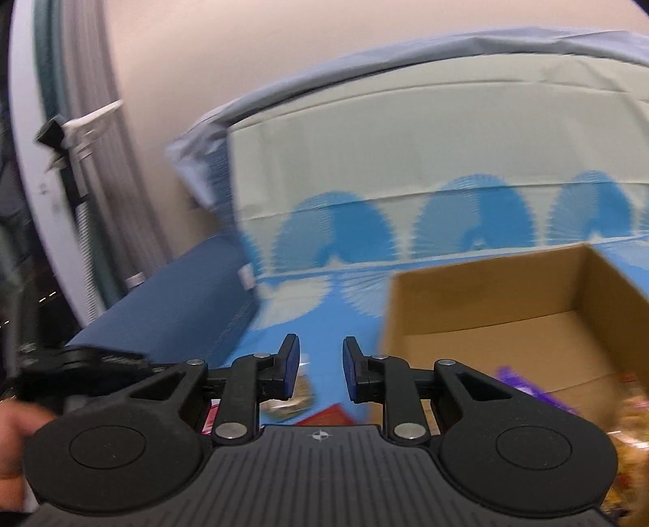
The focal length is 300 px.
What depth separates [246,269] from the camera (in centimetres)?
65.0

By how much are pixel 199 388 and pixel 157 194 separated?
107.0 cm

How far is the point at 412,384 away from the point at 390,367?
0.015 metres

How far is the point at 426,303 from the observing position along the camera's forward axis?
0.378 meters

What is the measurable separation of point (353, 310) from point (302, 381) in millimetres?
204

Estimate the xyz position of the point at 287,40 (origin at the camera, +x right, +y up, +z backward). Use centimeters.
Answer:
(-9.1, 61.2, -62.8)

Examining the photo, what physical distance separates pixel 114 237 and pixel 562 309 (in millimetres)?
1048

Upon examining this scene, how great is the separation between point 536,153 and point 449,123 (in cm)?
19.6

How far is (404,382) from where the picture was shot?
0.083 metres

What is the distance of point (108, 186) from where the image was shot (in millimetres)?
765

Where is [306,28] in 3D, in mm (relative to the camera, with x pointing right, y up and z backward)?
(-41, 634, -601)

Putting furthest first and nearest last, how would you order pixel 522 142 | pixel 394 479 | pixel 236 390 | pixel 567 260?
pixel 522 142
pixel 567 260
pixel 236 390
pixel 394 479

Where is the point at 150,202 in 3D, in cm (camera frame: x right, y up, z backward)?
(-62.7, 25.3, -96.4)

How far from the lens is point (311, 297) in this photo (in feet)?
2.091

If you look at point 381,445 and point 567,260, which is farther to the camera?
point 567,260

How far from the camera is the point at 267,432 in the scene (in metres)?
0.053

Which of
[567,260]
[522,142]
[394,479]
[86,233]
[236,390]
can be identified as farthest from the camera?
[86,233]

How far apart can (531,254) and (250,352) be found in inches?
18.83

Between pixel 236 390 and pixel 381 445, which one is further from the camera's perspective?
pixel 236 390

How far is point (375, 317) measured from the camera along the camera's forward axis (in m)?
0.521

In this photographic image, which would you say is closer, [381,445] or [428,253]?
[381,445]

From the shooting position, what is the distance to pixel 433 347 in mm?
371

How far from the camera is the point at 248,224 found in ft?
2.182
